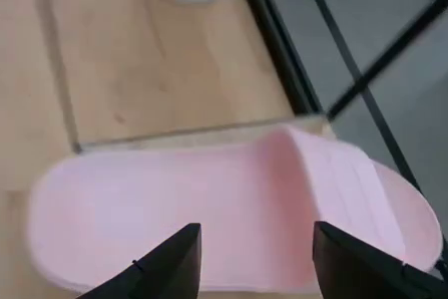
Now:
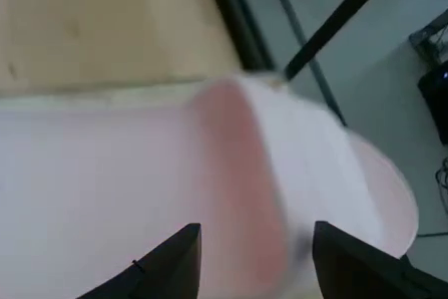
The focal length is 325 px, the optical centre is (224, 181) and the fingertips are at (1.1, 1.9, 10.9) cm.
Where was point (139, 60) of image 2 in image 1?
[210, 109]
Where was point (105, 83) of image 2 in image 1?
[185, 128]
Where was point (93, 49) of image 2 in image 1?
[177, 101]
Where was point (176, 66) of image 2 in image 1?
[238, 113]
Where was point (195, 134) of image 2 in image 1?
[254, 170]
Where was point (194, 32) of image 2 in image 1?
[252, 82]
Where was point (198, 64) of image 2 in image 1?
[256, 109]
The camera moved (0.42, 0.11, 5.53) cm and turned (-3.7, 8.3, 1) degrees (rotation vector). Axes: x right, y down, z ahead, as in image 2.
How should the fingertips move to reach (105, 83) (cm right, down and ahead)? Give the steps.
Match in image 1: (185, 128)
Lens distortion: small
Corrected for the turn = (185, 128) rotated by (3.7, -8.3, -1) degrees = (134, 105)
Parallax in x = 134 − 105 = 29 px
Pixels from centre = 134 − 224 = -90 px
Depth = (focal length × move right − pixels from centre × move ahead) ÷ parallax = (325 × 0.42 − (-90) × 5.53) ÷ 29 = (136.5 − (-497.7)) ÷ 29 = 634.2 ÷ 29 = 21.9 cm
Right of the camera = (x − centre x) × depth ÷ focal length = (105 − 224) × 21.9 ÷ 325 = -8.0 cm
Down from the camera = (y − centre y) × depth ÷ focal length = (83 − 181) × 21.9 ÷ 325 = -6.6 cm
From the fingertips = (right, down, depth) − fingertips = (-8.0, -6.6, 21.9) − (1.1, 1.9, 10.9) = (-9.1, -8.5, 11.0) cm
Is that point where the fingertips would close? no
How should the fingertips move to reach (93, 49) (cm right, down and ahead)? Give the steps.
Match in image 1: (177, 101)
Lens distortion: small
Corrected for the turn = (177, 101) rotated by (3.7, -8.3, -1) degrees = (124, 77)
Parallax in x = 124 − 93 = 31 px
Pixels from centre = 124 − 224 = -100 px
Depth = (focal length × move right − pixels from centre × move ahead) ÷ parallax = (325 × 0.42 − (-100) × 5.53) ÷ 31 = (136.5 − (-553)) ÷ 31 = 689.5 ÷ 31 = 22.2 cm
Right of the camera = (x − centre x) × depth ÷ focal length = (93 − 224) × 22.2 ÷ 325 = -8.9 cm
Down from the camera = (y − centre y) × depth ÷ focal length = (49 − 181) × 22.2 ÷ 325 = -9.0 cm
From the fingertips = (right, down, depth) − fingertips = (-8.9, -9.0, 22.2) − (1.1, 1.9, 10.9) = (-10.0, -10.9, 11.3) cm
Is that point where the fingertips would close? no
